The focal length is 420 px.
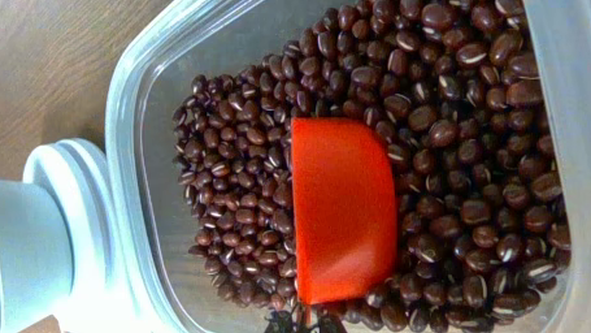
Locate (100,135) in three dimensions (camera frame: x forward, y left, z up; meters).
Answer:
(0.345, 0.156, 0.024)

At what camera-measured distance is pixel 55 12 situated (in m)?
0.384

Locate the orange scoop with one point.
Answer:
(343, 212)

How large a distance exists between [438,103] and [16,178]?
1.808 ft

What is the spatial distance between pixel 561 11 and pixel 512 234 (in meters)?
0.054

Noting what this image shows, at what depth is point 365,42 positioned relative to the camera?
0.119m

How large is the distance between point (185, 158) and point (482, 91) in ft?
0.384

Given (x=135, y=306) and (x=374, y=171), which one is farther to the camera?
(x=135, y=306)

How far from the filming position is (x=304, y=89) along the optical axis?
0.132m

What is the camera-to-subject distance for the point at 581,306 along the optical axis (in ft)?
0.207

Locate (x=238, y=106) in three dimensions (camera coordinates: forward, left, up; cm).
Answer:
(15.0, 2.0, 2.1)

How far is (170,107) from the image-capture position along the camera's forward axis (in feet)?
0.546

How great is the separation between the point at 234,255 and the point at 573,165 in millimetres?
124

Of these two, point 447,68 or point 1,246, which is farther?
point 1,246

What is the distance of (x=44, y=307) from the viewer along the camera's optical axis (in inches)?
11.65

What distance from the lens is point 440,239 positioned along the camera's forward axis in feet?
0.350

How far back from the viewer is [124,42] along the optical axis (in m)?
0.306

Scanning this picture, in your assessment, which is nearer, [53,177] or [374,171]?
[374,171]
